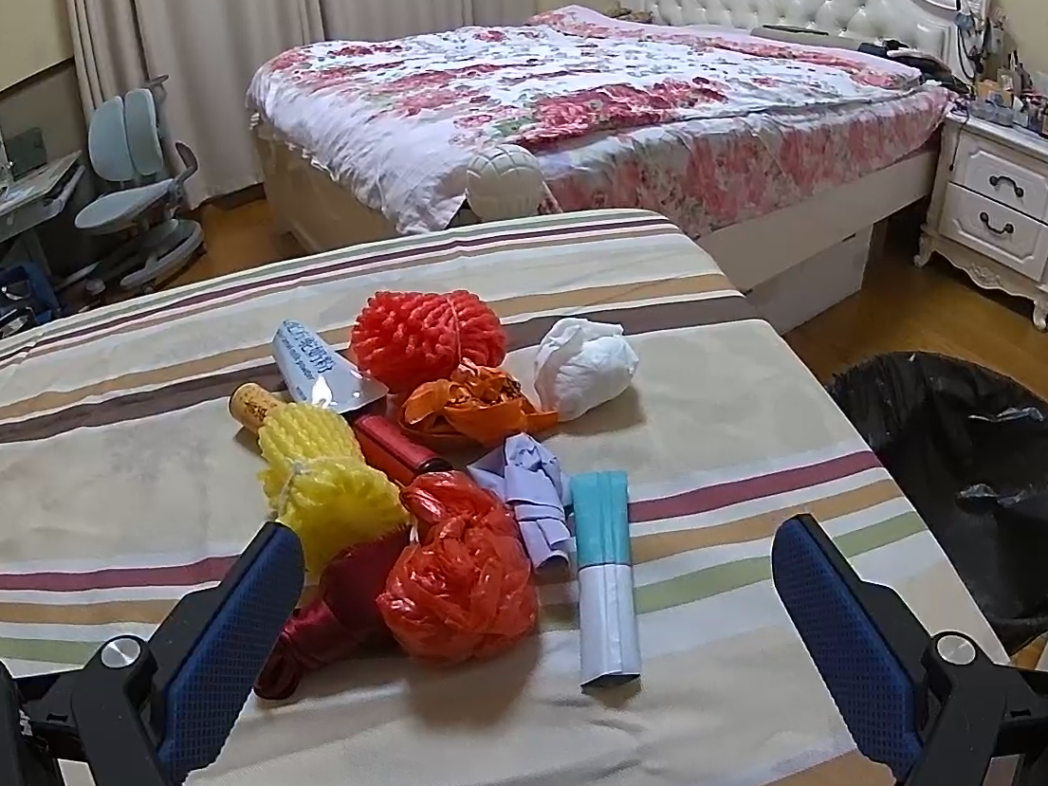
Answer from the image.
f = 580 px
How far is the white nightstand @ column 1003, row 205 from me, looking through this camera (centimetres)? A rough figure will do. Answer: 130 cm, roughly.
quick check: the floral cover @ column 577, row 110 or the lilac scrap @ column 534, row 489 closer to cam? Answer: The lilac scrap is closer.
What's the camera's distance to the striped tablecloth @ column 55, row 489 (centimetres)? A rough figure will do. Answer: Approximately 25 cm.
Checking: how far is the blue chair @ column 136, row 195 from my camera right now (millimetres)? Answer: Close to 1828 mm.
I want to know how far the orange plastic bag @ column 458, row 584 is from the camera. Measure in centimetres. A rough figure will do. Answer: Estimated at 17 cm.
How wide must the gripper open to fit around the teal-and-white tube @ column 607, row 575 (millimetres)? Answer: It's about 20 mm across.
